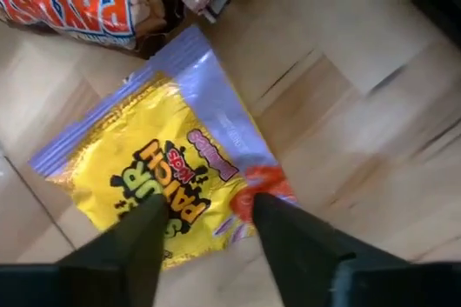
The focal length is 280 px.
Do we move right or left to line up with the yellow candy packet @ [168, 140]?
Left
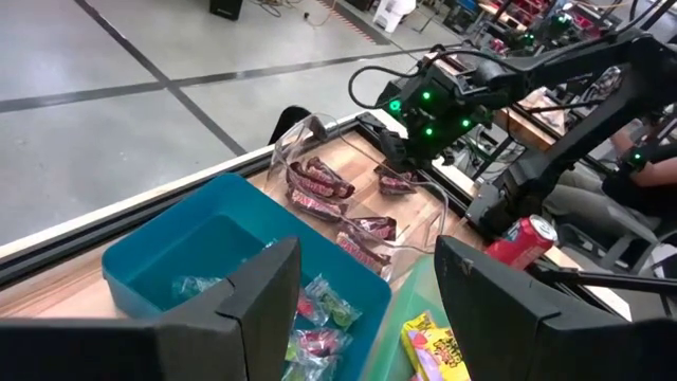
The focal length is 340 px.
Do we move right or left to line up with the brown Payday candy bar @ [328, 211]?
Left
